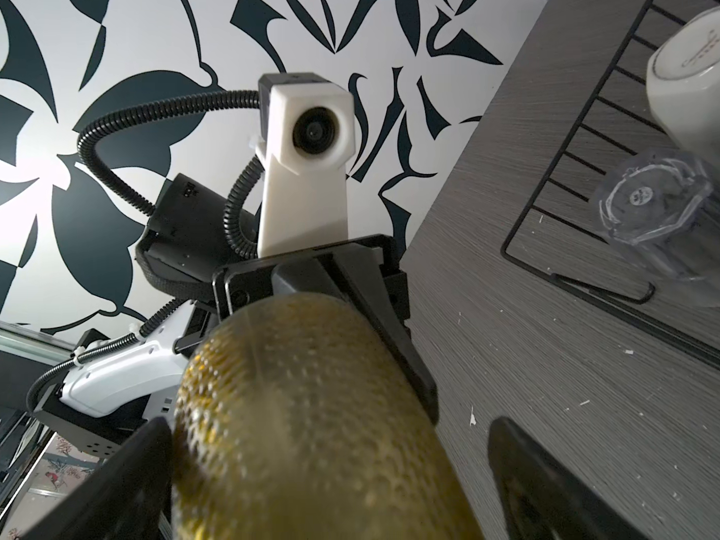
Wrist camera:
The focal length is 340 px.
I need to know whether the plain white mug seen at (x=715, y=80) is less than 10 cm from the hand's fingertips.
A) Yes
B) No
B
